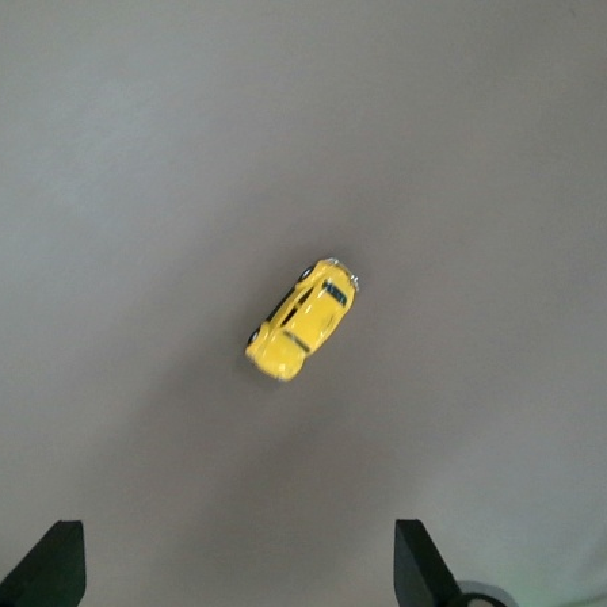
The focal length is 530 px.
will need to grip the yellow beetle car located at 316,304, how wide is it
4.7cm.
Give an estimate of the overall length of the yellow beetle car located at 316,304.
10.7cm.
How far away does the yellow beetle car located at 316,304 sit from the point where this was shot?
41.1cm.
